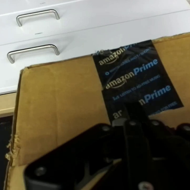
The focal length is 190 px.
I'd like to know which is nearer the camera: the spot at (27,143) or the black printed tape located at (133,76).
The spot at (27,143)
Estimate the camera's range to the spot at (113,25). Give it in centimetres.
Around 47.8 cm
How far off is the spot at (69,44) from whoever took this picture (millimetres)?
Around 458 mm
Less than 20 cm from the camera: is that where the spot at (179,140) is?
Yes
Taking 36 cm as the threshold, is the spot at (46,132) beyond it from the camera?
No
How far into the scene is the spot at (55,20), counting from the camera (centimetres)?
Around 52.1 cm
